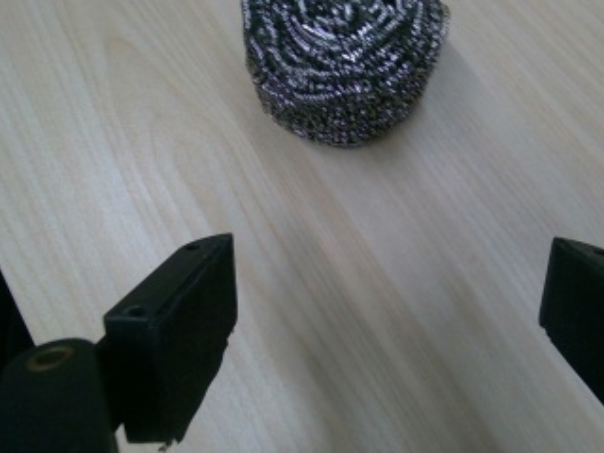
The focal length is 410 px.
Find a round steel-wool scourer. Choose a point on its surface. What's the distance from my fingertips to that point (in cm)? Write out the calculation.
Where the fingertips would meet: pixel (380, 250), depth ≈ 11.2 cm
Round steel-wool scourer: pixel (342, 53), depth ≈ 10.4 cm
Ahead = object depth - fingertip depth = 10.4 - 11.2 = -0.8 cm
Right of the fingertips ≈ -1.0 cm
Down from the fingertips ≈ -5.0 cm
Distance = √(ahead² + right² + down²) = √((-0.8)² + (-1.0)² + (-5.0)²) = 5.2 cm
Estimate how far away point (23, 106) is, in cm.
14.7
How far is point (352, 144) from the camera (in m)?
0.14
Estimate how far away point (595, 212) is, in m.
0.14
